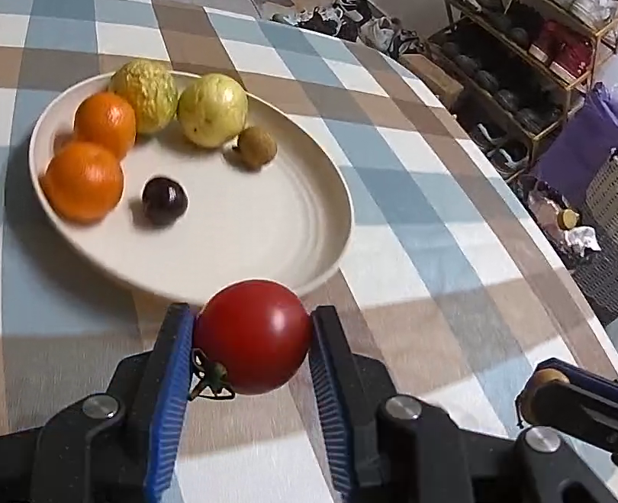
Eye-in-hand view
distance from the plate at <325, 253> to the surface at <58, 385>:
0.19 meters
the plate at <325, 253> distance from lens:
0.32 meters
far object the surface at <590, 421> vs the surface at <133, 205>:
The surface at <133, 205>
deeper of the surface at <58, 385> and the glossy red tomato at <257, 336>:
The surface at <58, 385>
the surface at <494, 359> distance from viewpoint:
0.35 meters
